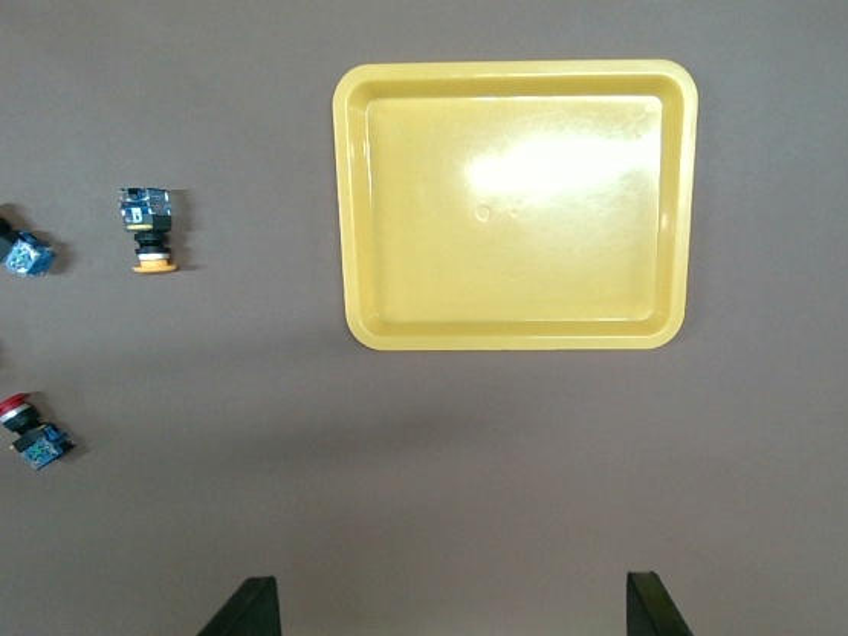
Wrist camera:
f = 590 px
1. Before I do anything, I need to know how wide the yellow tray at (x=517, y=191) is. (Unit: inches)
Roughly 13.0 inches
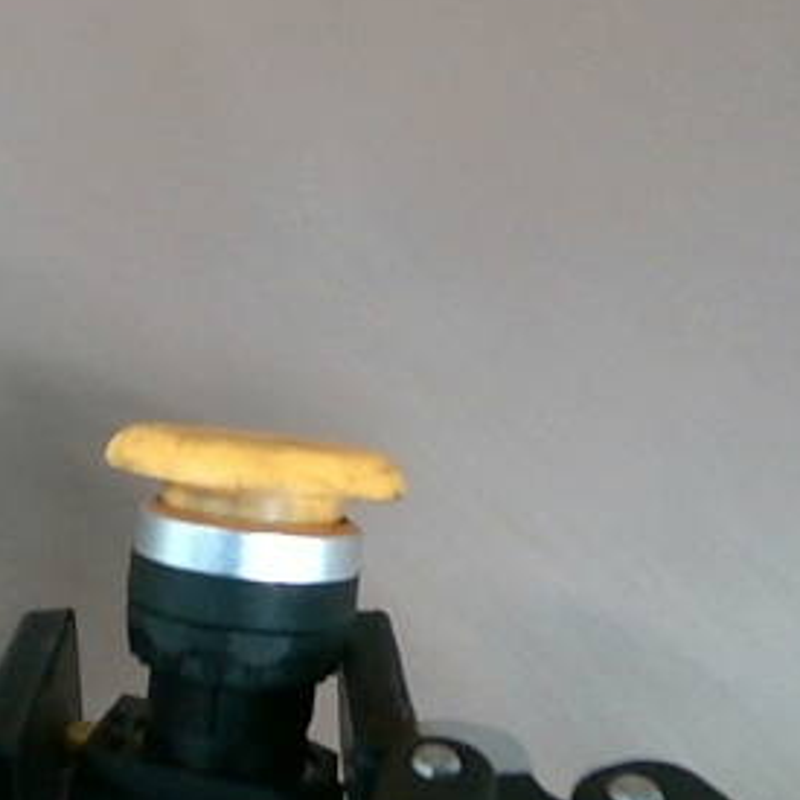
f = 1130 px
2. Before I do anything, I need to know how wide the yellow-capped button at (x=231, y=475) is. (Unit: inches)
Roughly 0.4 inches
